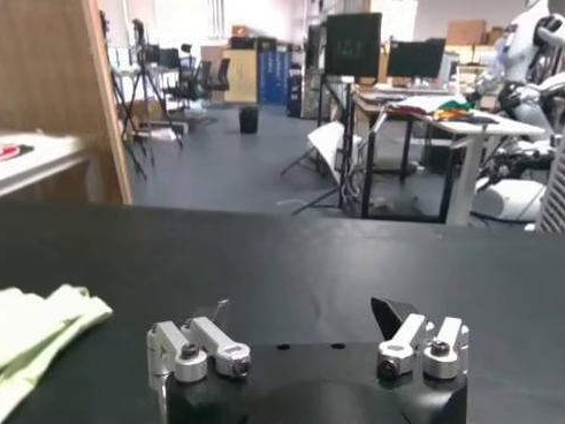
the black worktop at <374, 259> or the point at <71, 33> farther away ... point at <71, 33>
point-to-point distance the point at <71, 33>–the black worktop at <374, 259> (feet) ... 4.6
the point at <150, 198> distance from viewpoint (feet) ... 9.7
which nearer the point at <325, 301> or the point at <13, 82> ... point at <325, 301>
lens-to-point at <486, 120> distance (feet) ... 4.9
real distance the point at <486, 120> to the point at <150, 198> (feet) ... 7.8
